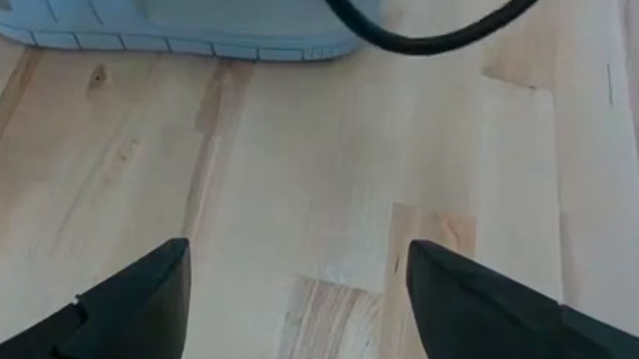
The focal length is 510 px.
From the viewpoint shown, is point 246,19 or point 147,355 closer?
point 147,355

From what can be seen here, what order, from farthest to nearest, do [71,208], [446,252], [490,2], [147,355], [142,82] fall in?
[490,2] > [142,82] > [71,208] > [446,252] > [147,355]

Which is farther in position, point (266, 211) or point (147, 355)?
point (266, 211)

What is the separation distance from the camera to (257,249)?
0.803 feet

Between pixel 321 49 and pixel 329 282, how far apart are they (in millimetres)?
128

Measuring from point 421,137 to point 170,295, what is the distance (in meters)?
0.224

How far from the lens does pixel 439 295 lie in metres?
0.095

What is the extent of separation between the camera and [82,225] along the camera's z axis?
0.764 ft

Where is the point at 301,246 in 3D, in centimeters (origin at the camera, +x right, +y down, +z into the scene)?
(-1.0, 3.2, 25.0)

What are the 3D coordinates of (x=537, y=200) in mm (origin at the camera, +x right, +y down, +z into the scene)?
(113, 11, 285)

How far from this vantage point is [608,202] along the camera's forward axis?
0.960ft

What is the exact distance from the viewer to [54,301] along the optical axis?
0.216 metres

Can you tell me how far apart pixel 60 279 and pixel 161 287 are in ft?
0.564

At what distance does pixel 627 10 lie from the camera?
14.19 inches

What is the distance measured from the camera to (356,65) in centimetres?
30.4

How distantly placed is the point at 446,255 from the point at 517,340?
27mm

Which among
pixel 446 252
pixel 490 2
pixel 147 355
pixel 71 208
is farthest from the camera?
pixel 490 2

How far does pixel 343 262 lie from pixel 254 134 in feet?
0.268

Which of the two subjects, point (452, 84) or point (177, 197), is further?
point (452, 84)

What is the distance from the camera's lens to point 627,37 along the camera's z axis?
34.9cm

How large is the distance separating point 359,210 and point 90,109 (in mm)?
152

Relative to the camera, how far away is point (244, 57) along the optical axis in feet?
0.942

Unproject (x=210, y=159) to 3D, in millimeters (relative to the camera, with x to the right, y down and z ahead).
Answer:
(-57, -10, 261)
